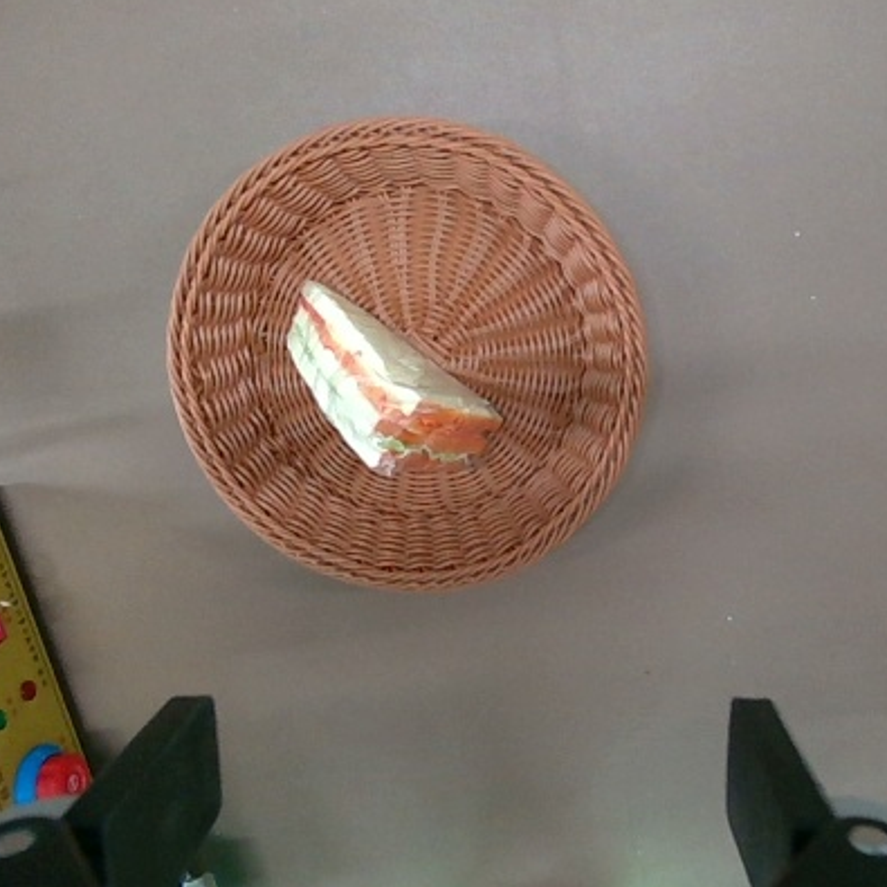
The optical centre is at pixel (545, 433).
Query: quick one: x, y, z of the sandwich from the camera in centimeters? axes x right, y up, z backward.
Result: -8.7, 2.9, -47.5
